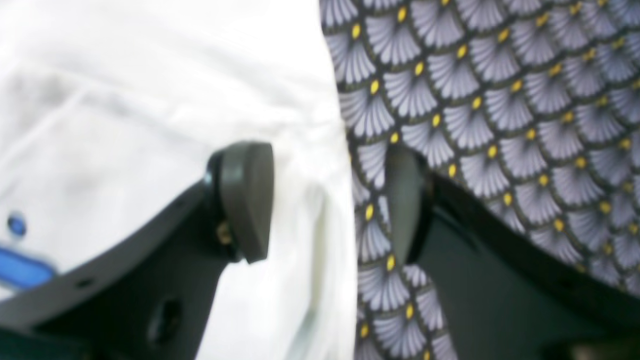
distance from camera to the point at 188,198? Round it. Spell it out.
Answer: Eight centimetres
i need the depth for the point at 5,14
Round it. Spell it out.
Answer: Thirteen centimetres
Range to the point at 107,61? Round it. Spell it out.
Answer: Fourteen centimetres
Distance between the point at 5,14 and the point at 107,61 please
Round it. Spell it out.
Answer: Four centimetres
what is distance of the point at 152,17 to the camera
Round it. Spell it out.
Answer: Fourteen centimetres
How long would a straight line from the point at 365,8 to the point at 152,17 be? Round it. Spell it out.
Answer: Ten centimetres
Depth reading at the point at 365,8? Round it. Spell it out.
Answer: Fifteen centimetres
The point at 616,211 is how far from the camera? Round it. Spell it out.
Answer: Eighteen centimetres
